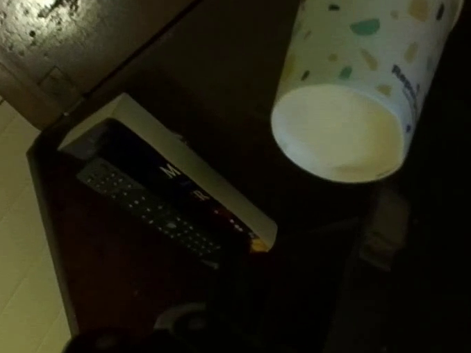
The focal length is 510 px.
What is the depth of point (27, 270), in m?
0.906
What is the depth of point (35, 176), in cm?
50.8
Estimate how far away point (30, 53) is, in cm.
42.1
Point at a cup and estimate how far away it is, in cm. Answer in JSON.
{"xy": [380, 5], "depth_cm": 21.7}
